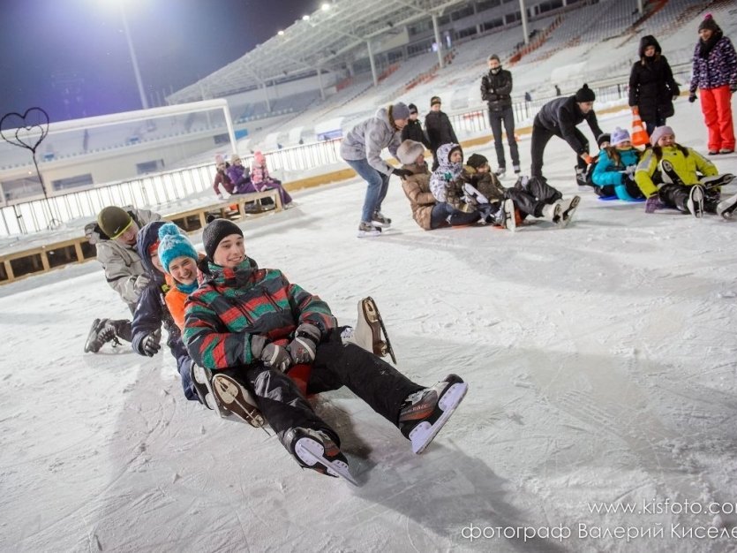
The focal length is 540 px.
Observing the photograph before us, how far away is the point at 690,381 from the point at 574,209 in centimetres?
279

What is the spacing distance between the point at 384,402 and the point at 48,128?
8194 millimetres

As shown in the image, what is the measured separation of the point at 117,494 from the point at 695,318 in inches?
99.1

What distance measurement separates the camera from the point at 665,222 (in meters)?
4.07

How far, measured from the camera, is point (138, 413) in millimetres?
2573

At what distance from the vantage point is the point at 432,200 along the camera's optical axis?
534 cm

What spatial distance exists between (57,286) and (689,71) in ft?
53.0

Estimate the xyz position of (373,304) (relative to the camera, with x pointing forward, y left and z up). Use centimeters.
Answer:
(229, -2, -12)

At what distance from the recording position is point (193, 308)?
218cm

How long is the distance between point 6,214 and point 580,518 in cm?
1171

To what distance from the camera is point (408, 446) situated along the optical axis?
188cm

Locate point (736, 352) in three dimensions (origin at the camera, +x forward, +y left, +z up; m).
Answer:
(2.09, -1.41, -0.29)

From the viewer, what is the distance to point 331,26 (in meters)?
30.4

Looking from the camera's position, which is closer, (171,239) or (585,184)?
(171,239)

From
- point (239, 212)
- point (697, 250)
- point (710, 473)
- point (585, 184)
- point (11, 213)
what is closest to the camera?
point (710, 473)

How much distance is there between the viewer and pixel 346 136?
5621 mm

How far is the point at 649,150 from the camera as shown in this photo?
4.40 metres

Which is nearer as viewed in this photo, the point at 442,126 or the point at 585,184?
the point at 585,184

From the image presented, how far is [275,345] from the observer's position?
2048 millimetres

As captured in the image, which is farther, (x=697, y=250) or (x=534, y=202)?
(x=534, y=202)

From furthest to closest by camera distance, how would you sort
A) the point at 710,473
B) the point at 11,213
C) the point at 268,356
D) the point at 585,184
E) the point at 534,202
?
the point at 11,213, the point at 585,184, the point at 534,202, the point at 268,356, the point at 710,473

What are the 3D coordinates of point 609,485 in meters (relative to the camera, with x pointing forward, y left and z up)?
(1.51, -0.67, -0.58)

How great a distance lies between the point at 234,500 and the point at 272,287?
2.88ft
